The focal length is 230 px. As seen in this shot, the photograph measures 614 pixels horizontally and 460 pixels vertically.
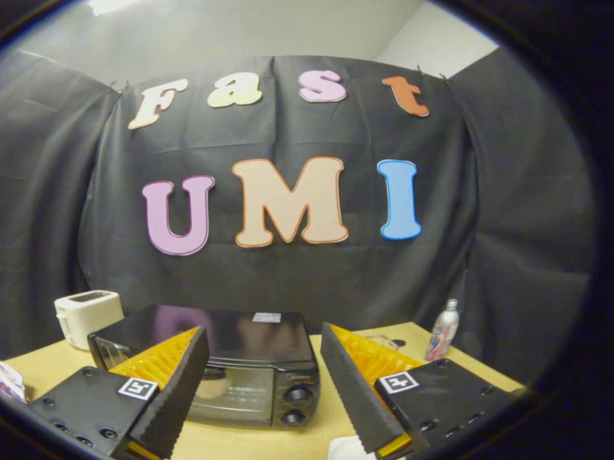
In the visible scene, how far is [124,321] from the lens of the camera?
27.8cm

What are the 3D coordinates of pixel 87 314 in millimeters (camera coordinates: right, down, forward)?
(-556, 255, 348)

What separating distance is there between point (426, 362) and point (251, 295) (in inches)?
22.82

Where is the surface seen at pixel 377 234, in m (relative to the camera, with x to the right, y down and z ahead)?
(0.233, 0.014, 0.731)

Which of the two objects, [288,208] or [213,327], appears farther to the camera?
[288,208]

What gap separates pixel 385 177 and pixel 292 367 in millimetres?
708

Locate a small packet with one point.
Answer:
[10, 380]

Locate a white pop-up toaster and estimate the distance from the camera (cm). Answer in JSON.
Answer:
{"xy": [87, 317], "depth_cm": 34.2}

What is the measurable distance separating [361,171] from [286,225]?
0.327 meters

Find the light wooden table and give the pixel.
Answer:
(246, 454)

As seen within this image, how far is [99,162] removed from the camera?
0.649 metres

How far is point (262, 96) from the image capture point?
2.412ft

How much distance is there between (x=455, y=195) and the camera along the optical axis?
75.6 centimetres

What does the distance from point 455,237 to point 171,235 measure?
3.429 feet

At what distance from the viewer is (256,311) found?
0.687 meters

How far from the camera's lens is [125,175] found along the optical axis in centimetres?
67.7

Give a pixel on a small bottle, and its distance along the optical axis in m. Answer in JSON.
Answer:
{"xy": [442, 330], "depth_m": 0.426}

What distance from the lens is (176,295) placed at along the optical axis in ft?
2.207

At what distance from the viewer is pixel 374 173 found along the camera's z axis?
0.738m

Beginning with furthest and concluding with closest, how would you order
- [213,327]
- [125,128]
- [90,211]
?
[125,128] > [90,211] > [213,327]

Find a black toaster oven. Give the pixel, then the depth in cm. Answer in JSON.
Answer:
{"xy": [233, 370], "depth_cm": 20.1}

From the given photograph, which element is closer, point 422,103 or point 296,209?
point 296,209
